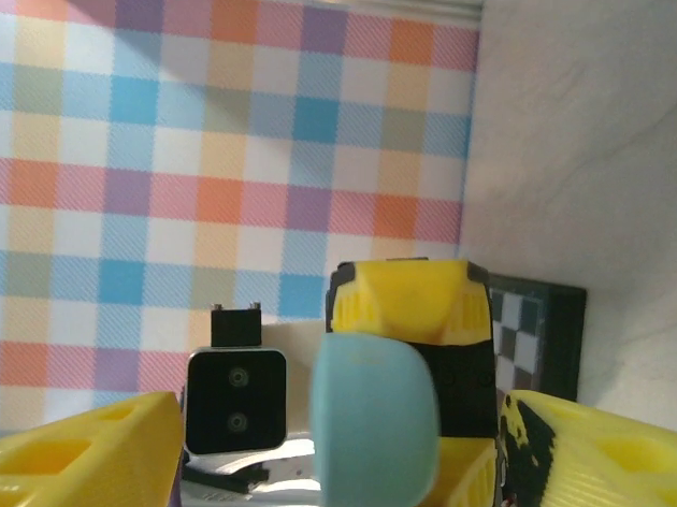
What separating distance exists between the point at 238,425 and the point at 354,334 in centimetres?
9.6

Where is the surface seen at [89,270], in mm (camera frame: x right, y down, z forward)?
(-481, 32, 806)

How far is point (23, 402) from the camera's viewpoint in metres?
0.809

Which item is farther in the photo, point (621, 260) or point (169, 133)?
point (169, 133)

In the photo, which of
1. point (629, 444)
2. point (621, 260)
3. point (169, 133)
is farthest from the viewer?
point (169, 133)

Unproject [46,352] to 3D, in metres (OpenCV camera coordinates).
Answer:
(-0.568, 0.193, 0.807)

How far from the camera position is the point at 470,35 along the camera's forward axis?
85.0 centimetres

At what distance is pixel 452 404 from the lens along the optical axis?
0.361ft

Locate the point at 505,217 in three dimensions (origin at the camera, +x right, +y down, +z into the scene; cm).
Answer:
(25.2, -5.4, 63.8)

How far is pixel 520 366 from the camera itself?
48.8 cm

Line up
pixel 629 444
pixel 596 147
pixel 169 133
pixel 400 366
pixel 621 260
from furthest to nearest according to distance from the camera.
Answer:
1. pixel 169 133
2. pixel 596 147
3. pixel 621 260
4. pixel 400 366
5. pixel 629 444

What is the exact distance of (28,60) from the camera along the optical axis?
777 mm

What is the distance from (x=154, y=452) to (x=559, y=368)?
0.464 meters

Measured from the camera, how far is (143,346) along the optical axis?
82.2cm

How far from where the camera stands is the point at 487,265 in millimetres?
686

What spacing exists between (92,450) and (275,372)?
0.113 m

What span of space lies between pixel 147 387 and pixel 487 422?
0.858 meters

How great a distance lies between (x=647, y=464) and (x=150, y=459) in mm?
86

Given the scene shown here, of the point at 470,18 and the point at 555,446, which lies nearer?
the point at 555,446

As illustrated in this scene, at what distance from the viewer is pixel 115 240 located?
2.650 feet

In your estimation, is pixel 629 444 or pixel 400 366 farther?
pixel 400 366

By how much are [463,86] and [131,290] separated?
2.544 feet

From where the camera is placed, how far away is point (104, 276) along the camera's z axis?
31.86 inches
